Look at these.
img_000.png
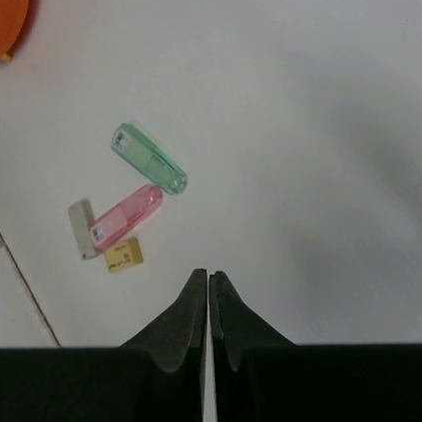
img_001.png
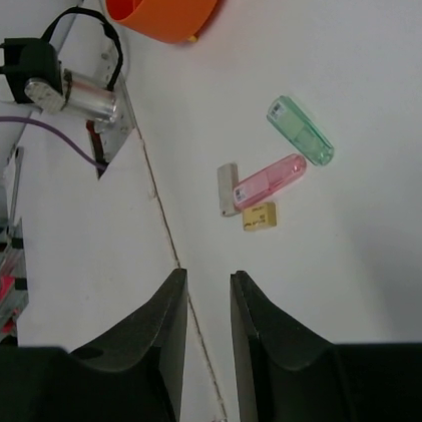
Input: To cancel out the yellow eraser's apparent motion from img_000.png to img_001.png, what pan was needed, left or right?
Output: right
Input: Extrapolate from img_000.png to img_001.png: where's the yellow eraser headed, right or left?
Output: right
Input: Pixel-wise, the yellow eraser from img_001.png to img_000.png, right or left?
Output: left
